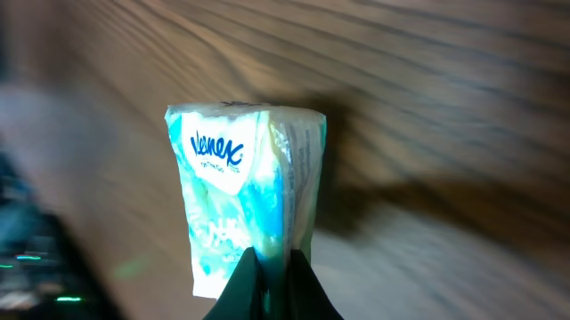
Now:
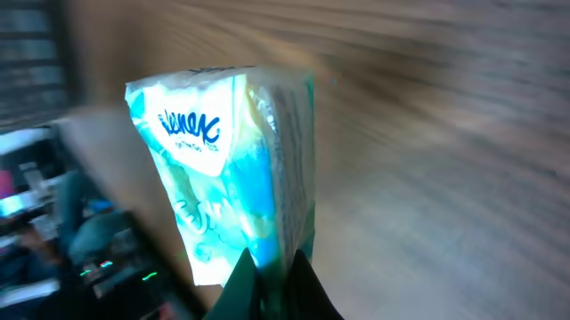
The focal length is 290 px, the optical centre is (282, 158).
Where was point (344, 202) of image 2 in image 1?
hidden
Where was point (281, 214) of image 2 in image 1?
moved
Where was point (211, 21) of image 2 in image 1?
[145, 12]
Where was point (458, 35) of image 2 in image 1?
[496, 104]
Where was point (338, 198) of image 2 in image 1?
hidden
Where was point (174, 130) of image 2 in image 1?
moved
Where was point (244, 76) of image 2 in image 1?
moved
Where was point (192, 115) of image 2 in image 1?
moved
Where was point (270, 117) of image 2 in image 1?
moved
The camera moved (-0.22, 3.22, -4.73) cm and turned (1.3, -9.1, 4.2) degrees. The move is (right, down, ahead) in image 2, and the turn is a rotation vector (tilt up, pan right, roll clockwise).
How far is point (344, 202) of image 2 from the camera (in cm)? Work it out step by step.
In image 1: hidden, so can't triangulate
Depth by eye ≈ 18.4 cm
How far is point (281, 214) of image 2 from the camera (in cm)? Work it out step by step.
In image 1: it moved, so can't triangulate
Depth by eye ≈ 7.6 cm
